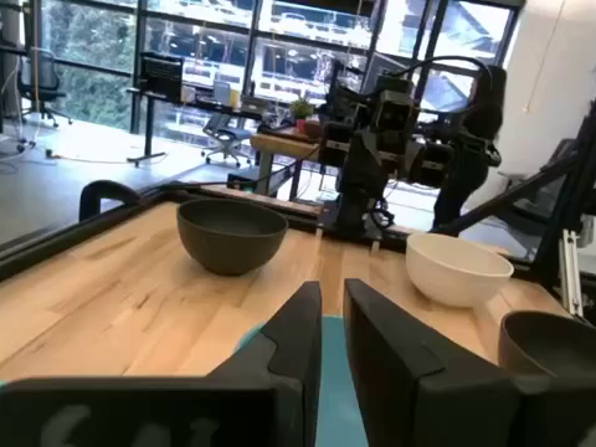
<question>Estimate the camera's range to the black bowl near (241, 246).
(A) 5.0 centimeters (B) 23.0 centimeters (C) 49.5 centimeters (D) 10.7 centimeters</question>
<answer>C</answer>
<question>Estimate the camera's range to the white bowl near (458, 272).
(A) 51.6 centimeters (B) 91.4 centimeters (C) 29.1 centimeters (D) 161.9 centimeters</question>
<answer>A</answer>
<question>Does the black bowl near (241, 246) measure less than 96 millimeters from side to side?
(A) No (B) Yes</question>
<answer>A</answer>
